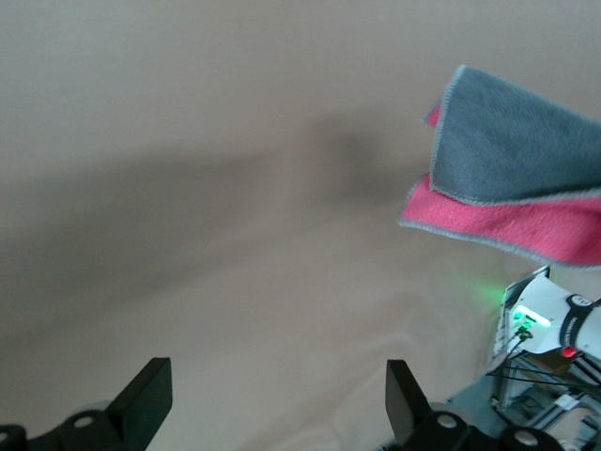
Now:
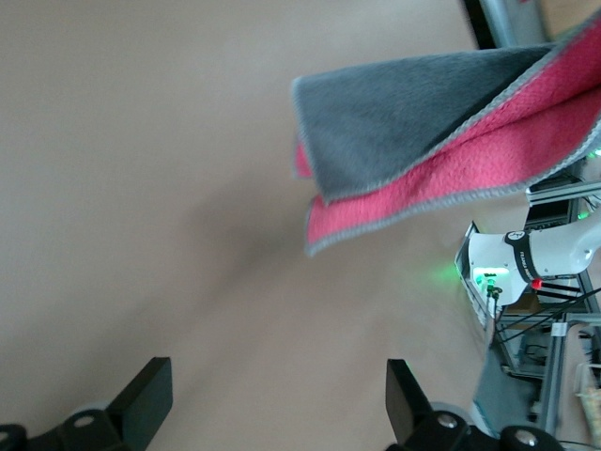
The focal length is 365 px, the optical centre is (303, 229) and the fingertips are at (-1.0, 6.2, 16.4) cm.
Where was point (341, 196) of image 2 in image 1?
[443, 192]
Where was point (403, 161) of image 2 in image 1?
[502, 193]
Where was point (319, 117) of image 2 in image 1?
[458, 124]
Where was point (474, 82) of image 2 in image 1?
[594, 165]
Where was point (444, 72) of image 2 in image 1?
[577, 144]
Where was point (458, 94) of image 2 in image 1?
[576, 166]
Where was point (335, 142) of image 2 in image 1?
[460, 152]
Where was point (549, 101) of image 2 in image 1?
out of view
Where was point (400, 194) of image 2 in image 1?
[483, 219]
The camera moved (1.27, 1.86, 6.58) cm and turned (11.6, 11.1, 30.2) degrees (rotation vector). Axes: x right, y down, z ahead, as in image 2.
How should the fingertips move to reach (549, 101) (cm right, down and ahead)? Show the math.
Same point in image 1: out of view, so can't triangulate
Depth ≈ 17.2 cm
Right of the camera ≈ 11.8 cm
Down from the camera ≈ -6.1 cm
Offset = (right, down, depth) - fingertips = (11.8, -6.1, 17.2) - (-1.0, 6.2, 16.4) = (12.8, -12.3, 0.8) cm
Between the fingers? no
